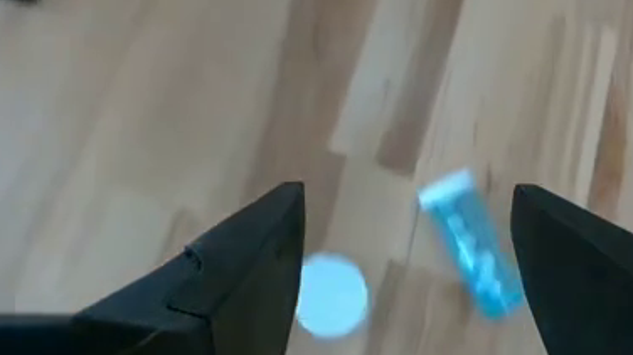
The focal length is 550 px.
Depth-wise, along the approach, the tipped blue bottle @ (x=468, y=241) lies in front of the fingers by 0.121 meters.
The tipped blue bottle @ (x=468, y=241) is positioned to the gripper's right.
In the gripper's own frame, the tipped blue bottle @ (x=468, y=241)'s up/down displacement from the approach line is 0.086 meters down.
